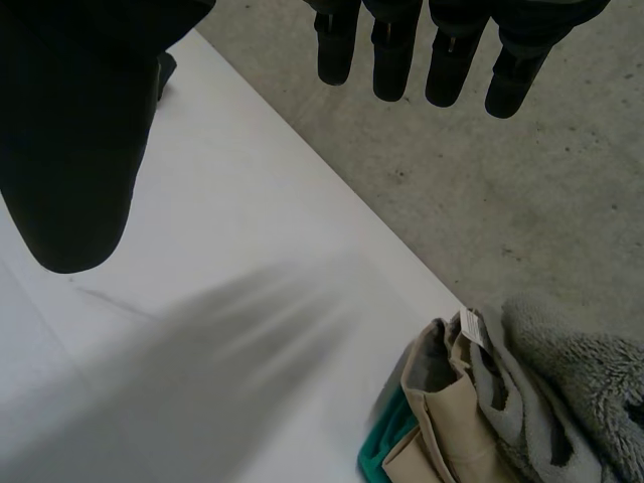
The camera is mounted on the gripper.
real distance the spot at pixel (x=18, y=233) to the spot at pixel (x=483, y=208) - 57.2 centimeters
camera proximity the spot at pixel (x=195, y=127) vs the spot at pixel (x=319, y=284) - the spot at pixel (x=319, y=284)
less depth (the spot at pixel (x=483, y=208) vs the spot at pixel (x=307, y=449)) - the spot at pixel (x=307, y=449)
3D distance between the spot at pixel (x=269, y=395) and the spot at pixel (x=323, y=463) - 5.1 centimeters
depth to the spot at pixel (x=323, y=463) - 23.4 centimeters
the spot at pixel (x=18, y=233) camera distance - 21.2 centimeters
